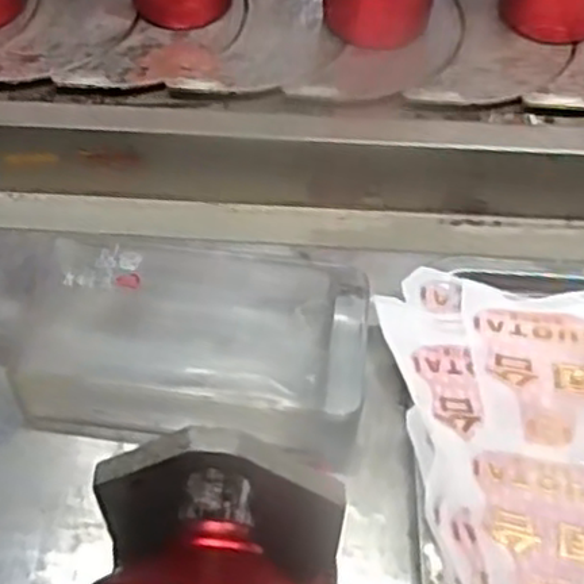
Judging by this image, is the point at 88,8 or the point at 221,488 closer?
the point at 221,488

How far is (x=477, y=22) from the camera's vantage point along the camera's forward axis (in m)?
0.609

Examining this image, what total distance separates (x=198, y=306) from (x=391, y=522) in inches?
5.54

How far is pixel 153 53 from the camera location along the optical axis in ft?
1.885

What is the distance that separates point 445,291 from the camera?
0.491 meters

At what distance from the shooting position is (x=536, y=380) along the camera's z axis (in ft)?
1.548

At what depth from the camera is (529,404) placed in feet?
1.523

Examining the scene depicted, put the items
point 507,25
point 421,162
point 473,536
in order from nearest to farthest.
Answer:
point 473,536
point 421,162
point 507,25

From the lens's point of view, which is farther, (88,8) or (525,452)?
(88,8)

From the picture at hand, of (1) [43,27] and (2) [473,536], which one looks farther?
(1) [43,27]

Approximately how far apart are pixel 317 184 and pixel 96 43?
7.49 inches

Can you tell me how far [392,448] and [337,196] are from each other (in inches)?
7.27

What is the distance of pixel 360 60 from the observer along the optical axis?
1.915 feet

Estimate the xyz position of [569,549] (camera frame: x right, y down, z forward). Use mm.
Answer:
(128, 117, 428)

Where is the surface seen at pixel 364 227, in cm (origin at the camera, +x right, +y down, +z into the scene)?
(4.8, -4.4, 57.2)

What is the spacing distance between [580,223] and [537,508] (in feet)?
0.725

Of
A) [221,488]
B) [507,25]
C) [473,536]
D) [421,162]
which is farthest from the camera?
[507,25]

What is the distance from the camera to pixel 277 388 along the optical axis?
42.2cm

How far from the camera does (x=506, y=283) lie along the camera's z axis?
1.644ft

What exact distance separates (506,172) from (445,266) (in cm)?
8.3

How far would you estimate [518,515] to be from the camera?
43.3cm

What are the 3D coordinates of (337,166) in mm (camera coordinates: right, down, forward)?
(29, -82, 553)

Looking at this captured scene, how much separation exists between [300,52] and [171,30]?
9.5 cm
